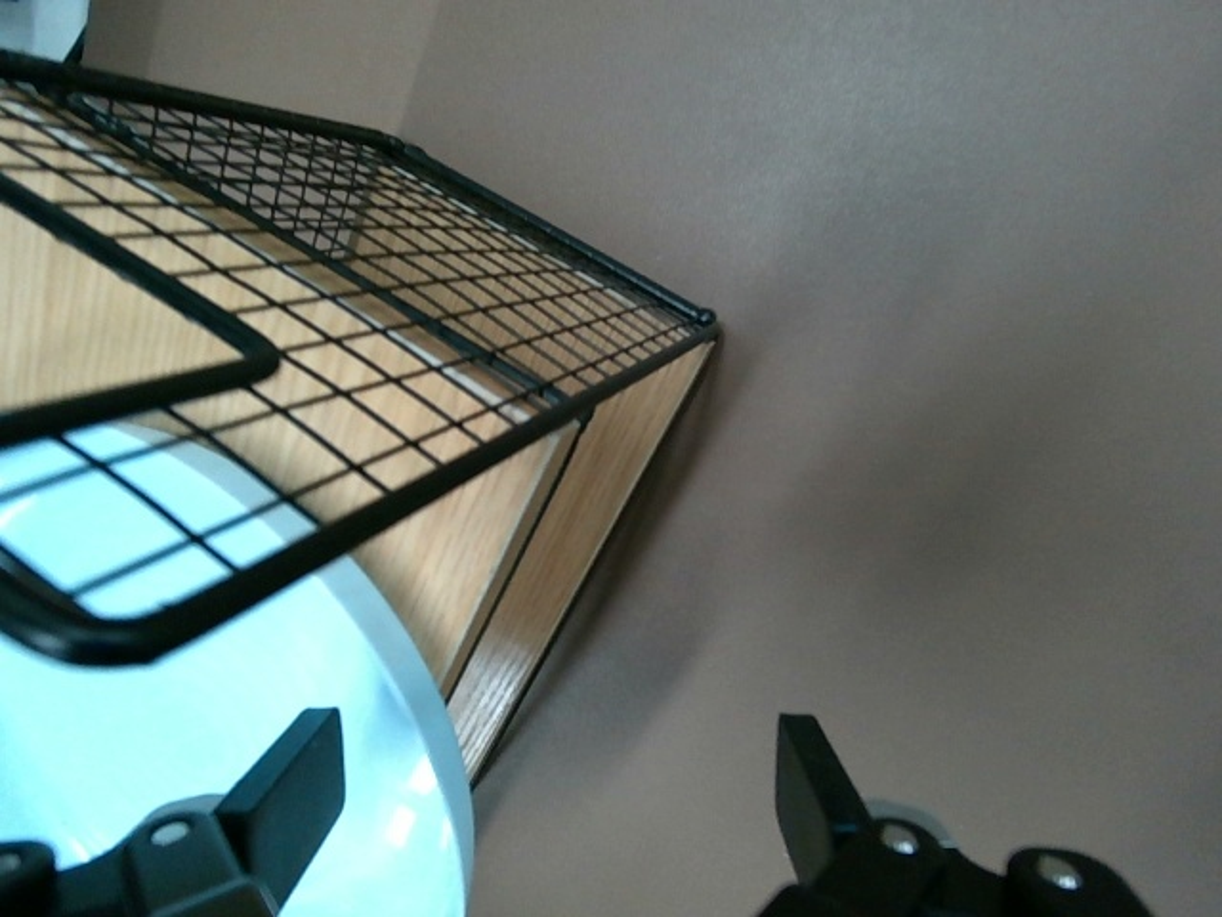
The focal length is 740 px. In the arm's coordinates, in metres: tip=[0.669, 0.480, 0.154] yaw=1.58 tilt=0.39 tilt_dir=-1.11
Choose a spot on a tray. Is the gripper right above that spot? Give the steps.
Tray: pixel (382, 363)
Going straight down, the gripper lands at: (716, 506)
Gap right in the image ≈ -0.027 m
Gap up in the image ≈ 0.083 m
Image right, in the arm's axes = (cos(yaw), sin(yaw)) = (cos(1.58), sin(1.58)) = (-0.009, 1.000)
Image up, in the arm's axes = (-sin(yaw), cos(yaw)) = (-1.000, -0.009)
Move = gap right * image right + gap up * image up = -0.027 * (-0.009, 1.000) + 0.083 * (-1.000, -0.009) = (-0.083, -0.028) m
Goal = tip + move = (0.669, 0.480) + (-0.083, -0.028) = (0.586, 0.452) m
Distance to move = sqrt((-0.083)^2 + (-0.028)^2) = 0.088 m
Lined up (within 0.02 m)? 0.088 >= 0.02, so no
